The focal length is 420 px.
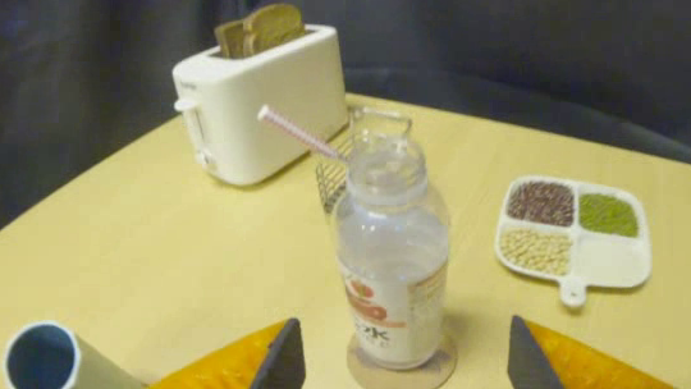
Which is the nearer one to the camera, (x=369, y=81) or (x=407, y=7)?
(x=407, y=7)

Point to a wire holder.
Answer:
[330, 188]

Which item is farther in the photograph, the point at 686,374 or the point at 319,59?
the point at 319,59

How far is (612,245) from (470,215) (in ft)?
0.500

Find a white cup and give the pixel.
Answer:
(53, 365)

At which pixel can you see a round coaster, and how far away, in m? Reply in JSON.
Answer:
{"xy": [403, 380], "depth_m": 0.289}

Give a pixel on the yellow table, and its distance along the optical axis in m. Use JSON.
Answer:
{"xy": [163, 242], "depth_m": 0.458}

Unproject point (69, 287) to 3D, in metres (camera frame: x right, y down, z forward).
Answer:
(-0.334, 0.129, 0.410)

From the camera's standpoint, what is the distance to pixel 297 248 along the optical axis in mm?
428

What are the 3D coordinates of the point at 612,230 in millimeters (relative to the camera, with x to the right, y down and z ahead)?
(257, 45, 349)

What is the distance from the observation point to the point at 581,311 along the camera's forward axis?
0.305 metres

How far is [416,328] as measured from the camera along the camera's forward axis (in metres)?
0.236

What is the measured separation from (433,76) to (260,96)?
403mm

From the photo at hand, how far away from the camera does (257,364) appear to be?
114 mm

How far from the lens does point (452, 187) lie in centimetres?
46.6

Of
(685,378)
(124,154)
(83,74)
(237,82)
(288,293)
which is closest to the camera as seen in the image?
(685,378)

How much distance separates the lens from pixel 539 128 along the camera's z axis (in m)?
0.673

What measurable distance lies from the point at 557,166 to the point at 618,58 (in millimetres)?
249

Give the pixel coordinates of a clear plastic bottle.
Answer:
(393, 257)

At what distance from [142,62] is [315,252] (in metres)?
0.717

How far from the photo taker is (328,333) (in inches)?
13.35

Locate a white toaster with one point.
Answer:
(259, 103)

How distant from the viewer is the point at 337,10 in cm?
80.0
